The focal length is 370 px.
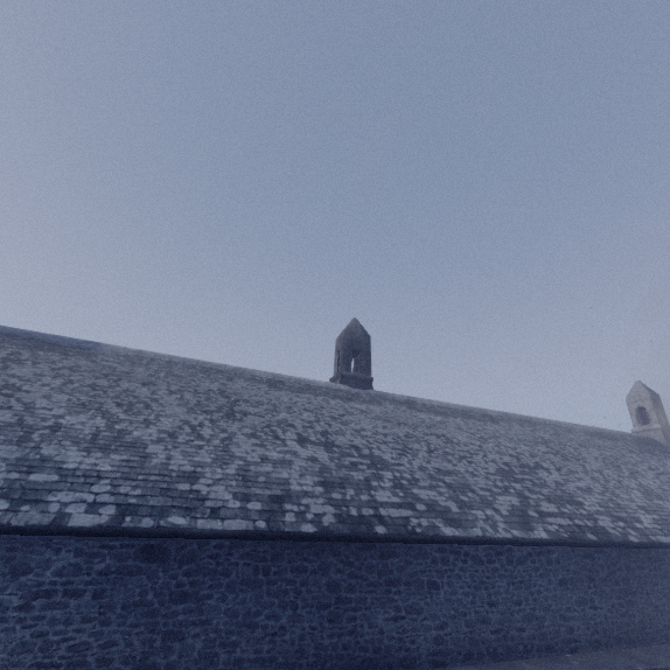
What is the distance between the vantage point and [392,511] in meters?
10.6

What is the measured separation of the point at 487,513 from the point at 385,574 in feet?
14.3

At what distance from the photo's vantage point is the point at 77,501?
26.6 ft

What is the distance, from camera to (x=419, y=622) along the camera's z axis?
9287 mm

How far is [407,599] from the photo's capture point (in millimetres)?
9411

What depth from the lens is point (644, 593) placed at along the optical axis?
39.9ft

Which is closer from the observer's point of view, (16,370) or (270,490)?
(270,490)

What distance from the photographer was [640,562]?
41.3ft

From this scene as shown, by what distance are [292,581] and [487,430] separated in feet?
43.8

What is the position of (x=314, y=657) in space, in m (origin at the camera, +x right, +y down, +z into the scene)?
(-0.44, 7.26, 8.22)

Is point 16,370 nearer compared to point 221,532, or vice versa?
point 221,532

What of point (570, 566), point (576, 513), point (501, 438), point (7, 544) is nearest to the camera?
point (7, 544)

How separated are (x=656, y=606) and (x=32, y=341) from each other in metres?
23.6

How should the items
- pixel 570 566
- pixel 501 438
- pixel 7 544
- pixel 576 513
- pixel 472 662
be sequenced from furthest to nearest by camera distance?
pixel 501 438
pixel 576 513
pixel 570 566
pixel 472 662
pixel 7 544

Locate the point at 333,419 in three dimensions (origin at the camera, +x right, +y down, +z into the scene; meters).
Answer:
(-0.05, 3.55, 15.09)

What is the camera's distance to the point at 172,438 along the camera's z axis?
10.9 m

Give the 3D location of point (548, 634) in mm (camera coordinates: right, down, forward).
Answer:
(6088, 8615, 10381)

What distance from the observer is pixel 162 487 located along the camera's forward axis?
29.9 ft

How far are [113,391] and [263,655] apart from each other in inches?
344

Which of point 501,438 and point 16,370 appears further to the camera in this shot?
point 501,438

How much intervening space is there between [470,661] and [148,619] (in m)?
7.93

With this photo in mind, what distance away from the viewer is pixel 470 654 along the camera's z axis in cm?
942

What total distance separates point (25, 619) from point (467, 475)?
501 inches
